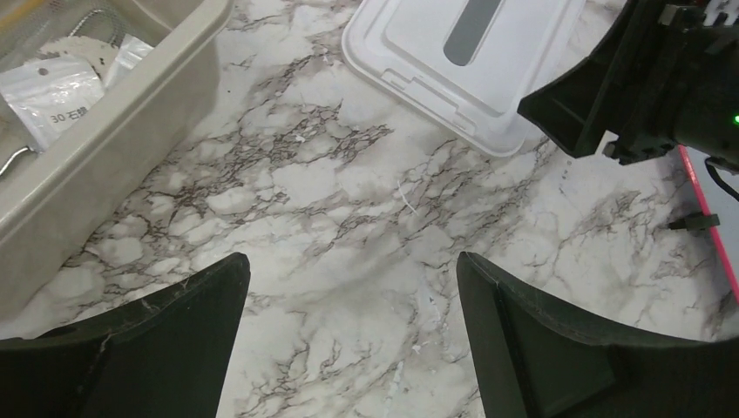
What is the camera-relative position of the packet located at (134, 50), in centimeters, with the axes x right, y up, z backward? (-19.4, 13.3, -30.3)
